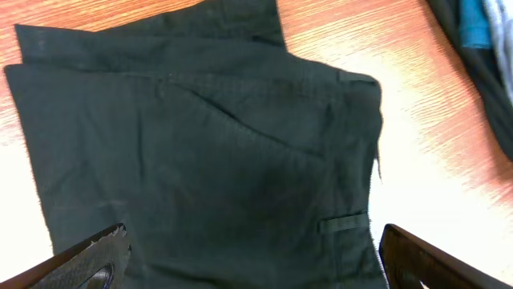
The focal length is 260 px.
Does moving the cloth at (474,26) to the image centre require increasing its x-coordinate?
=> no
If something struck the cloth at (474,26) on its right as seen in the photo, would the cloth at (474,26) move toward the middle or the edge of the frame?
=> the middle
